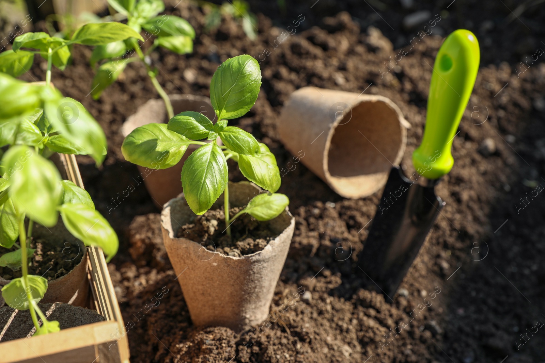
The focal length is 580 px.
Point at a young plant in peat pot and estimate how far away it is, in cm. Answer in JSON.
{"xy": [215, 235], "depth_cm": 37.3}
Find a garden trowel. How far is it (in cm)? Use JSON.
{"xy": [430, 166], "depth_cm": 39.6}
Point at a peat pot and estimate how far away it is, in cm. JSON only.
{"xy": [225, 273], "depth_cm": 35.0}
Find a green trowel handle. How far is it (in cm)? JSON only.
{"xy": [447, 101], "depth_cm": 37.1}
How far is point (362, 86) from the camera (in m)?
0.567
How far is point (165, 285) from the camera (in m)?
0.439
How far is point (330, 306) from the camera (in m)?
0.428
